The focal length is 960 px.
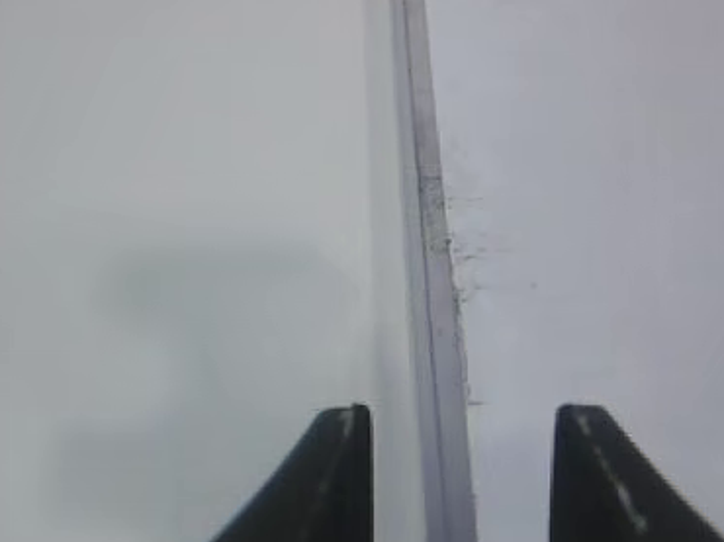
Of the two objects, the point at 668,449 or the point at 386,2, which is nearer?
the point at 668,449

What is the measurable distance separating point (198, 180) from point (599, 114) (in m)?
0.194

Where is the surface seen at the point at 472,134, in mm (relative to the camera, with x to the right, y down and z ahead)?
(53, -66, 456)

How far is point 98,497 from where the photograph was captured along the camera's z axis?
35.8 cm

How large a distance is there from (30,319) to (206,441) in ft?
0.323

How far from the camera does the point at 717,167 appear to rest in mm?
430

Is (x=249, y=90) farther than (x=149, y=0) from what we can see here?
No

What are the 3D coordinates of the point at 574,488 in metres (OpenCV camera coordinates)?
(0.022, 0.023, 0.101)

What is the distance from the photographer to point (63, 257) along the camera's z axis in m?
0.430

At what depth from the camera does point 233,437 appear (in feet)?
1.207

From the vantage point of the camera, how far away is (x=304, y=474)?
0.324 feet

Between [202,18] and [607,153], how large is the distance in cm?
23.5

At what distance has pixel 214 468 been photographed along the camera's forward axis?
1.184 feet

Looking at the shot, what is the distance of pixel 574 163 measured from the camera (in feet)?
1.440

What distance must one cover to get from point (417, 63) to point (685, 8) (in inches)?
5.90

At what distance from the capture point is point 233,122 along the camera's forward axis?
0.476 meters

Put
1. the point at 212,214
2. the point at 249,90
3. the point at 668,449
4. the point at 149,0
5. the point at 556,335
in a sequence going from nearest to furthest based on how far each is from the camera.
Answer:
1. the point at 668,449
2. the point at 556,335
3. the point at 212,214
4. the point at 249,90
5. the point at 149,0

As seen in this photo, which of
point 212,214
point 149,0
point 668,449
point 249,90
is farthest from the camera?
point 149,0

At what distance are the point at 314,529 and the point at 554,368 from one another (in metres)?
0.295

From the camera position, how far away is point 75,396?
386 mm

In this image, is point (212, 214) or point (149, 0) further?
point (149, 0)

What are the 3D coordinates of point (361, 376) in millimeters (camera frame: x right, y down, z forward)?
(0, 41, 379)
